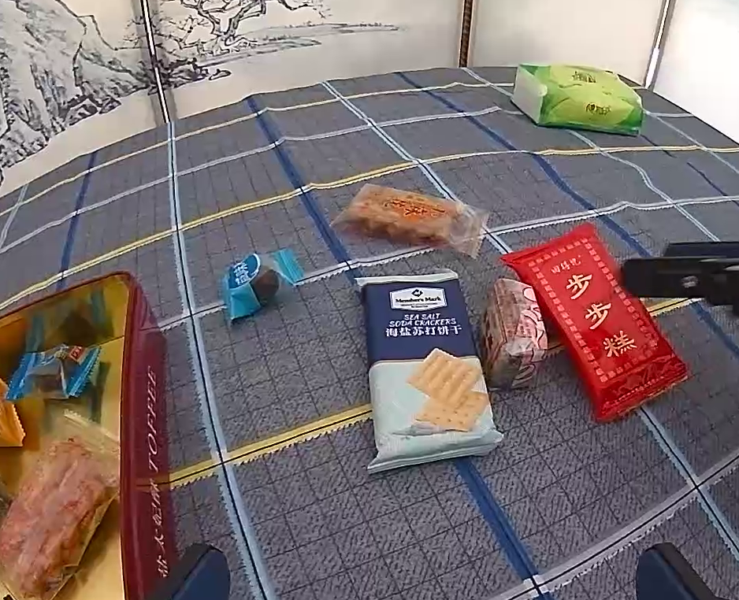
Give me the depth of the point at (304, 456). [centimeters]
Approx. 21.6 centimeters
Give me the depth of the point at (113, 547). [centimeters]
Approx. 18.4 centimeters
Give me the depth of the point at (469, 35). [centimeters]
Approx. 74.9 centimeters
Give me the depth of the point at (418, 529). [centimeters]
Approx. 18.7 centimeters
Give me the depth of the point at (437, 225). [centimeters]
Approx. 32.2 centimeters
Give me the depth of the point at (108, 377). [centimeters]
Approx. 26.0 centimeters
